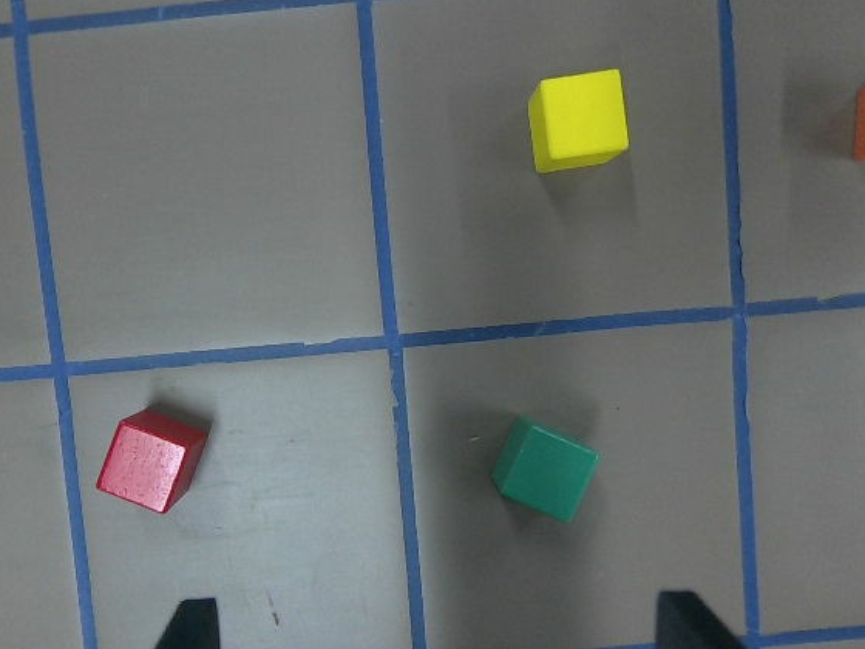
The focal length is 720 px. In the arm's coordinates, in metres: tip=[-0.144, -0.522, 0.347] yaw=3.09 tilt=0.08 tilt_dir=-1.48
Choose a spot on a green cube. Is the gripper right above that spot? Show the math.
Green cube: at (542, 470)
Spot straight below the gripper: (404, 417)
Gap right in the image ~ 0.088 m
Gap up in the image ~ -0.030 m
Image right, in the arm's axes = (cos(yaw), sin(yaw)) = (cos(3.09), sin(3.09)) = (-0.999, 0.052)
Image up, in the arm's axes = (-sin(yaw), cos(yaw)) = (-0.052, -0.999)
Move = gap right * image right + gap up * image up = 0.088 * (-0.999, 0.052) + (-0.030) * (-0.052, -0.999) = (-0.086, 0.035) m
Goal = tip + move = (-0.144, -0.522) + (-0.086, 0.035) = (-0.230, -0.487) m
Length of the move = sqrt((-0.086)**2 + 0.035**2) = 0.093 m
Lined up (within 0.02 m)? 0.093 >= 0.02, so no
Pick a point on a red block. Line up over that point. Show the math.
Red block: at (153, 455)
Spot straight below the gripper: (404, 417)
Gap right in the image ~ -0.164 m
Gap up in the image ~ -0.016 m
Image right, in the arm's axes = (cos(yaw), sin(yaw)) = (cos(3.09), sin(3.09)) = (-0.999, 0.052)
Image up, in the arm's axes = (-sin(yaw), cos(yaw)) = (-0.052, -0.999)
Move = gap right * image right + gap up * image up = -0.164 * (-0.999, 0.052) + (-0.016) * (-0.052, -0.999) = (0.165, 0.007) m
Goal = tip + move = (-0.144, -0.522) + (0.165, 0.007) = (0.021, -0.515) m
Length of the move = sqrt(0.165**2 + 0.007**2) = 0.165 m
Lined up before the move (within 0.02 m)? 0.165 >= 0.02, so no
